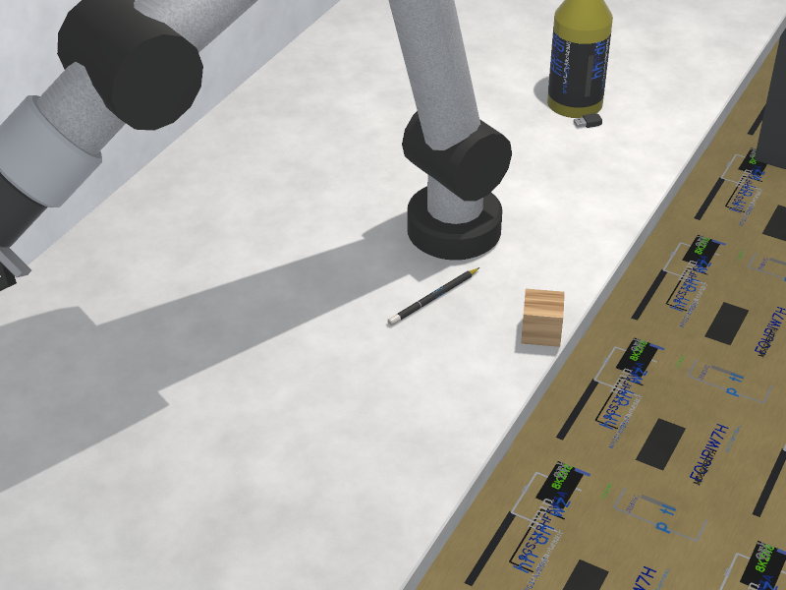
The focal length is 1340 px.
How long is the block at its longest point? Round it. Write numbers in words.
Five centimetres.
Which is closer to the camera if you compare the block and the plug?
The block.
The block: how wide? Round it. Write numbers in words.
Four centimetres.
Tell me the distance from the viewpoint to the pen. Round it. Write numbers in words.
One hundred thirty-five centimetres.
